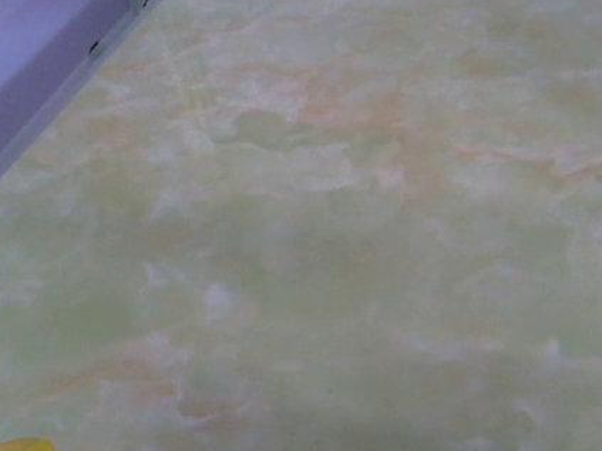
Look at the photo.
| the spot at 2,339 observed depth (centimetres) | 21 |
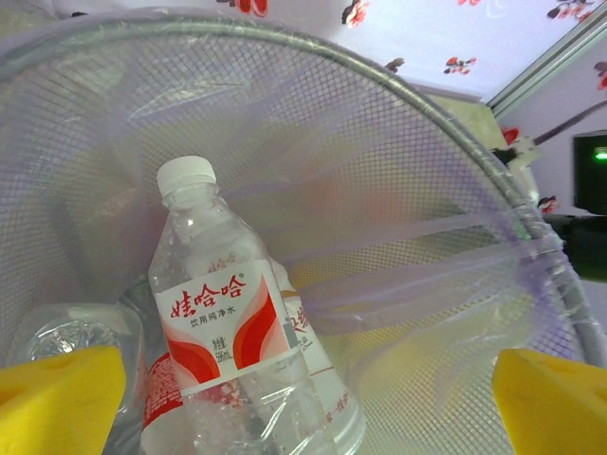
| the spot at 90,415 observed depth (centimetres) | 8 |
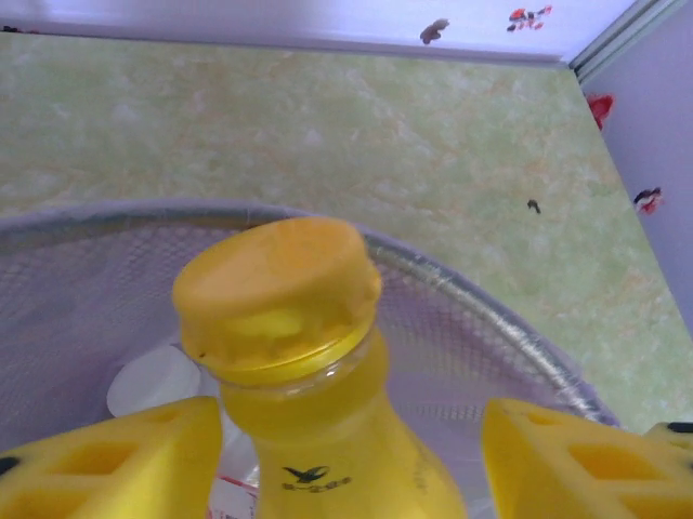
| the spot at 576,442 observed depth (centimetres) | 7 |
